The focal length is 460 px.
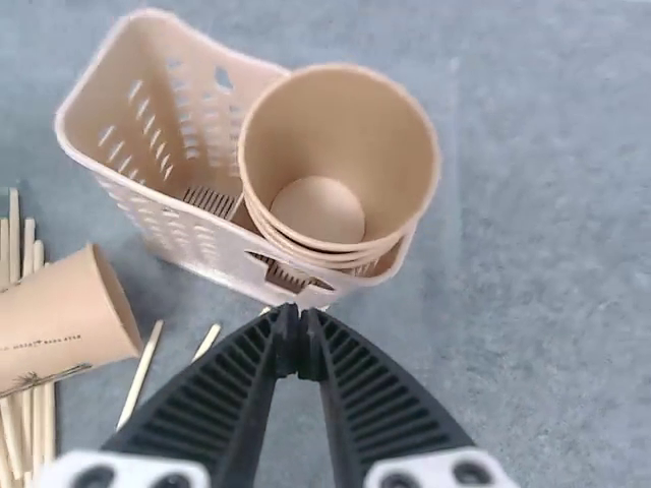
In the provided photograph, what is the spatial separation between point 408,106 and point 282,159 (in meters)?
0.069

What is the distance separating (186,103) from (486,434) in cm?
30.6

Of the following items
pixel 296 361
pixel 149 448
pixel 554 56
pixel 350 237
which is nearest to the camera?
pixel 149 448

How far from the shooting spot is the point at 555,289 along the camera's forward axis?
38.5 cm

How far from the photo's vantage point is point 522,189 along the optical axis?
0.403m

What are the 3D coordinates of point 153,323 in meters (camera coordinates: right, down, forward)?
(-0.125, 0.054, 0.315)

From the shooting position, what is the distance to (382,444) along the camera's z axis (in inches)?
3.37

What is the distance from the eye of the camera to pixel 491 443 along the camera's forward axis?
1.120 ft

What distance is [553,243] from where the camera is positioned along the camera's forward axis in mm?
396

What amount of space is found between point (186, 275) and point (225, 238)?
142 millimetres

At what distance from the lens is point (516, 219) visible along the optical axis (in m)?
0.395

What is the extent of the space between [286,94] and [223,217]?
0.174 metres

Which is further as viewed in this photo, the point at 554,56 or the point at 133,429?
the point at 554,56

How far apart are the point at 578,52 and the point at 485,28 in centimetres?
10.1

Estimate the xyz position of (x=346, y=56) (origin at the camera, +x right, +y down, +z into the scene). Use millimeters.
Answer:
(9, -164, 401)

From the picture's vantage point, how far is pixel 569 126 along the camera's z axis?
43.2 cm

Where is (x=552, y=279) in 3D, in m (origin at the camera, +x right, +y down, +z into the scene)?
(0.183, 0.029, 0.387)

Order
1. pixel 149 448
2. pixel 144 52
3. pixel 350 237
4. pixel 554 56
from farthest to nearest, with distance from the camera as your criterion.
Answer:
1. pixel 554 56
2. pixel 350 237
3. pixel 144 52
4. pixel 149 448

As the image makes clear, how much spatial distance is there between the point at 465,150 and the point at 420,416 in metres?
0.344

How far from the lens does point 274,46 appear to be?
15.30 inches

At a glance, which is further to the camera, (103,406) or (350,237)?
(103,406)

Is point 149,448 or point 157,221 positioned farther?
point 157,221

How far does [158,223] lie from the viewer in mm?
232
